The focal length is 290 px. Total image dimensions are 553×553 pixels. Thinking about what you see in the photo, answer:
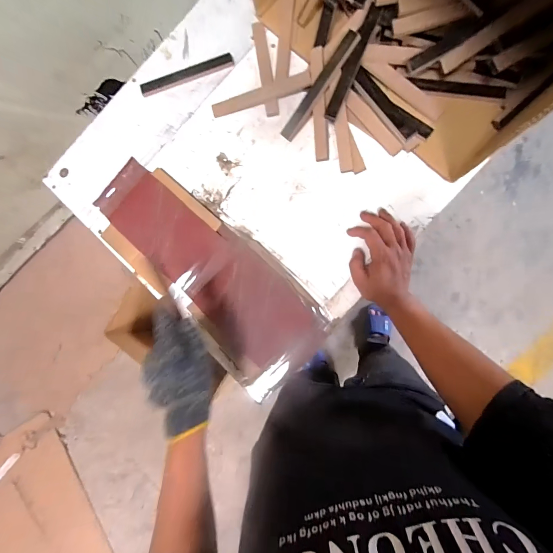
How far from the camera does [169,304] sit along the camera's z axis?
0.39 m

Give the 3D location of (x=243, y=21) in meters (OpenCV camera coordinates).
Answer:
(-0.059, -0.461, 0.532)

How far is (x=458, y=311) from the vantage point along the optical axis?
4.020 feet

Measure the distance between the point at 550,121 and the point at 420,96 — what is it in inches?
45.45

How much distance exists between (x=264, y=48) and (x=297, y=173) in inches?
9.48

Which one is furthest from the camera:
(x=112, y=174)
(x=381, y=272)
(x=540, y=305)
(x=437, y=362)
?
(x=540, y=305)

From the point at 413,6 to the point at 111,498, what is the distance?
199.4 centimetres

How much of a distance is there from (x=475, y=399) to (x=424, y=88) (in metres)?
0.45

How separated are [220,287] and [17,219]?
129.3cm

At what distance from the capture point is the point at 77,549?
181.5 centimetres

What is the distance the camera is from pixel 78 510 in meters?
1.79

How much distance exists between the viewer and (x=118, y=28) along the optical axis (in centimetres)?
102.1

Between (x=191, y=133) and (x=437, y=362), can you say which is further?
(x=191, y=133)

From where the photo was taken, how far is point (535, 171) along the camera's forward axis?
120.8 centimetres

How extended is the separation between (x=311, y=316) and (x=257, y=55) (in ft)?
1.53

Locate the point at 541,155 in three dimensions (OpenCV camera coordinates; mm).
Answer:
(1073, -488, 1192)

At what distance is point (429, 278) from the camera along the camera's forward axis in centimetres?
125.2

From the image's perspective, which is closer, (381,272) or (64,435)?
(381,272)

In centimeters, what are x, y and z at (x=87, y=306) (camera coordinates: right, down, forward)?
(-91.5, 14.3, 142.3)

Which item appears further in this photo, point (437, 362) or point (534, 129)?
point (534, 129)

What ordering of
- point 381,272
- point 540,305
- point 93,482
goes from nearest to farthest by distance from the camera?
point 381,272, point 540,305, point 93,482

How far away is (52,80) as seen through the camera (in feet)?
3.35

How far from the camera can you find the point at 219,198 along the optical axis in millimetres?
515
